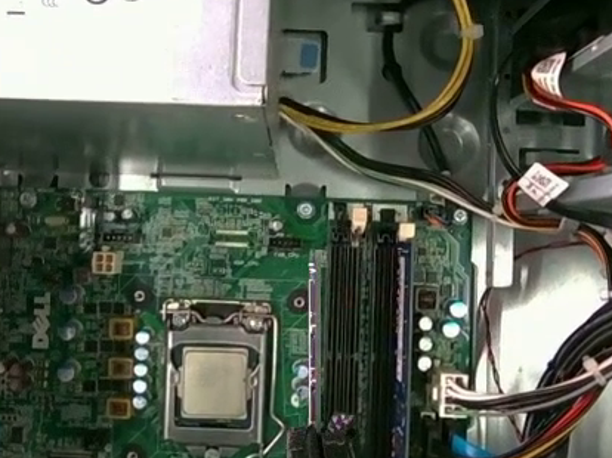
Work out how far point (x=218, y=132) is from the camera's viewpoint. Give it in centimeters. About 17 centimeters.
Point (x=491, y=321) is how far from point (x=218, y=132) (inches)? About 7 inches.
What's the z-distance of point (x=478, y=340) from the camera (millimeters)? About 290 millimeters.
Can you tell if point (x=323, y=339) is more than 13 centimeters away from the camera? Yes.
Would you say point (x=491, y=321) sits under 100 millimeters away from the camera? No.
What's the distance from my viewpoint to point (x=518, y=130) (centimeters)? About 29 centimeters.
